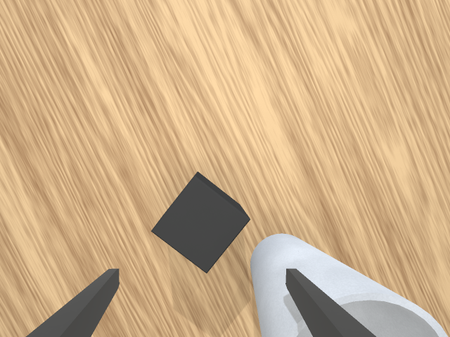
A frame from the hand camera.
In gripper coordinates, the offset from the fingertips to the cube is 0.1 centimetres left, 0.9 centimetres up and 4.2 centimetres forward.
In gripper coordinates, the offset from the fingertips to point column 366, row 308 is 9.4 centimetres right, 3.7 centimetres down and 2.7 centimetres forward.
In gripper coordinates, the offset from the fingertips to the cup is 5.6 centimetres right, 0.4 centimetres down and 0.1 centimetres back.
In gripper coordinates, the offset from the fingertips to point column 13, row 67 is 14.9 centimetres left, 11.9 centimetres up and 9.1 centimetres forward.
